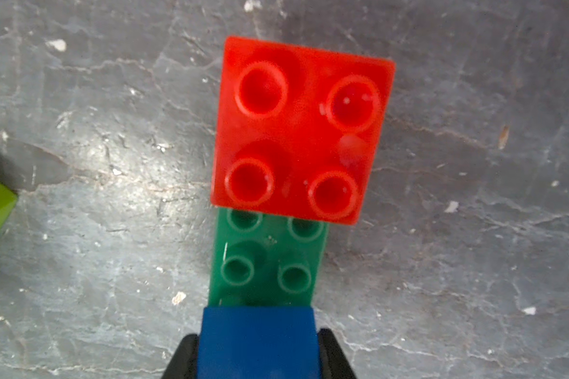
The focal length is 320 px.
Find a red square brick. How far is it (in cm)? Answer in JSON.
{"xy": [299, 126], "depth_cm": 6.9}
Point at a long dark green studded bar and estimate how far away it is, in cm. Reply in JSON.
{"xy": [268, 261], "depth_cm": 9.4}
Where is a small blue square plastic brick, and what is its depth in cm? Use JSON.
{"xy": [257, 356], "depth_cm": 8.5}
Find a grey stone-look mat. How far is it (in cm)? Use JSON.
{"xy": [549, 48], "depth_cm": 9.2}
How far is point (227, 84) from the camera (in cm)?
6.7
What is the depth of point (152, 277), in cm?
12.0
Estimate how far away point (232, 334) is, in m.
0.089
